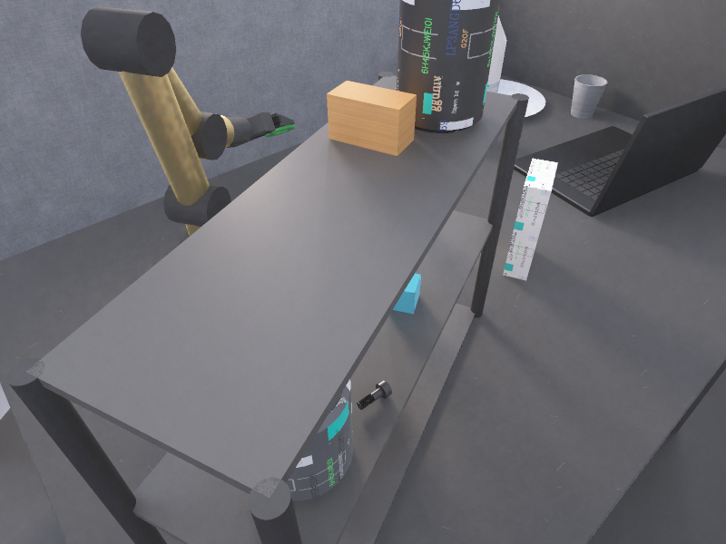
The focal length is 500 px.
Input: Which is the more distant of the point at column 513, row 268 and the block at column 371, row 117?
Output: The point at column 513, row 268
Input: Quick sanity check: the box at column 530, row 218 more than 40 inches out from the camera? Write 1 for yes and 0 for no.
Output: 0
Input: Is it the laptop at column 644, row 159 or the cup at column 586, row 95 that's closer to the camera?
Output: The laptop
Input: Depth ordering question: the point at column 369, row 523 in front of the point at column 52, row 426 relative to the camera? Write 1 for yes and 0 for no.
Output: 0
Input: how about the point at column 345, row 460, is it farther than 20 inches from the camera
Write 1 for yes and 0 for no.
Output: 0
Input: In terms of distance from the camera, does the point at column 148, row 504 exceed the point at column 217, row 210? Write 1 for yes and 0 for no.
Output: 0
Input: What's the distance from my viewpoint to the point at column 177, row 197?
Output: 30.5 inches
